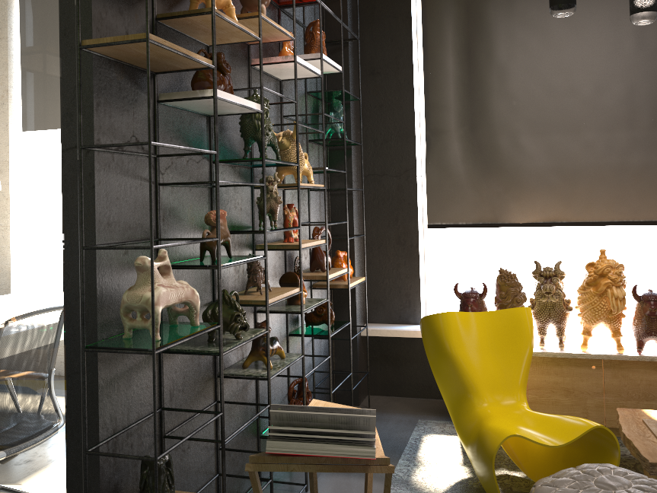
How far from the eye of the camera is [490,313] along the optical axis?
3.93 metres

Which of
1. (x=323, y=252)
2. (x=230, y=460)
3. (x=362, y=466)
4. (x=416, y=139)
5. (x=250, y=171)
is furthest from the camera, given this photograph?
(x=416, y=139)

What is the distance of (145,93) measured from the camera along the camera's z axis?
2590mm

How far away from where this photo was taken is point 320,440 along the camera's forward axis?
8.33 ft

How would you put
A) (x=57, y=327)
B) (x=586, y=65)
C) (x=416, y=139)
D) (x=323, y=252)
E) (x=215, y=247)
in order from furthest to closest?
(x=416, y=139) → (x=586, y=65) → (x=323, y=252) → (x=215, y=247) → (x=57, y=327)

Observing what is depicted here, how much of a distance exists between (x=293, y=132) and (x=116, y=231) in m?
1.48

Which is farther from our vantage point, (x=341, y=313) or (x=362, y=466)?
(x=341, y=313)

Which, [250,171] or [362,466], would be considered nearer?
[362,466]

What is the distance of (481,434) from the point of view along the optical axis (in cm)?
339

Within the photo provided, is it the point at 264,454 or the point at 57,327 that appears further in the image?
the point at 264,454

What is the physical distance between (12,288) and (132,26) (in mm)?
1102

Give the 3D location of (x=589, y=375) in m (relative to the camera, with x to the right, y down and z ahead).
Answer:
(1.64, 0.80, 4.38)

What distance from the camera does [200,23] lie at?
2719 mm

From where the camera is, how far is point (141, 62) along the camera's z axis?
2458 millimetres

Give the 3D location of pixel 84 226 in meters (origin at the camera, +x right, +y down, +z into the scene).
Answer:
(-0.85, -0.07, 2.31)

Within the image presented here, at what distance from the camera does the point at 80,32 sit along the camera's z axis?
2.18 meters

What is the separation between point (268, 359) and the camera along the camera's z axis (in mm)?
3130

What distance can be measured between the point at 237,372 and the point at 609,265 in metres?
2.41

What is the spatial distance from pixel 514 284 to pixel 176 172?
2.50m

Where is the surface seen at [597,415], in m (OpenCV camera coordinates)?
(1.68, 1.05, 4.39)

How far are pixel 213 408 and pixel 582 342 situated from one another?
247 cm

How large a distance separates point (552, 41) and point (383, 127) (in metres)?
1.39

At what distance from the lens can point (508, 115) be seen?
16.3 feet
